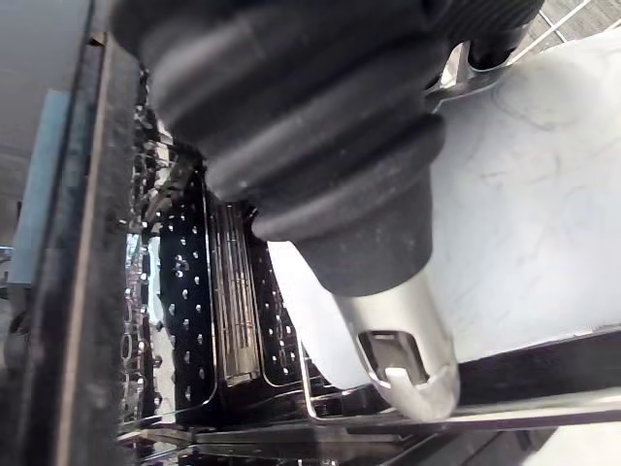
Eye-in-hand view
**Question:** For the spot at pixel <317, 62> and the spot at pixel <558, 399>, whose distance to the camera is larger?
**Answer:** the spot at pixel <558, 399>

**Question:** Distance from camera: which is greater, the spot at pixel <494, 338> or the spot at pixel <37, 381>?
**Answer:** the spot at pixel <494, 338>

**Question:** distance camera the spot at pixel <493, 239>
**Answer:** 3.3 in

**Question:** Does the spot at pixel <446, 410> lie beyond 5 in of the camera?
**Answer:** no

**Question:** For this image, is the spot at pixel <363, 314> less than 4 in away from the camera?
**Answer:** yes

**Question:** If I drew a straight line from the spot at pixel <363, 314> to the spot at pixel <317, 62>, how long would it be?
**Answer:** 2.0 in

